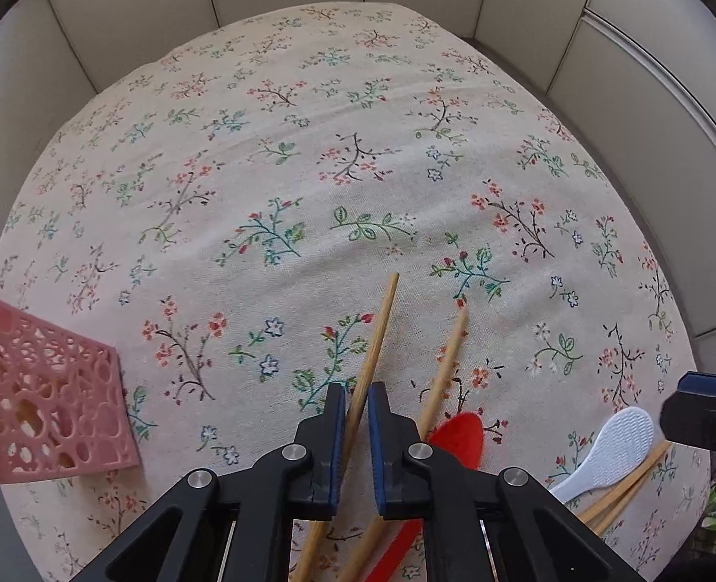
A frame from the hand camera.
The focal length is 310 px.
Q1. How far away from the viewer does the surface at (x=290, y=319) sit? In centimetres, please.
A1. Estimated at 14.5 cm.

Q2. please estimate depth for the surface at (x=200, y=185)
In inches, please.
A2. I'd say 7.1 in.

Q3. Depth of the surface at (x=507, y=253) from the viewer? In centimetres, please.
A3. 15.9 cm from the camera.

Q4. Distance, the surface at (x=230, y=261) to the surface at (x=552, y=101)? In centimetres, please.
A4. They're about 93.6 cm apart.

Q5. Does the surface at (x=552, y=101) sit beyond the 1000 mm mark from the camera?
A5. No.

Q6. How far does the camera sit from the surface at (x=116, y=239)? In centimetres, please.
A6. It's about 16.8 cm away.

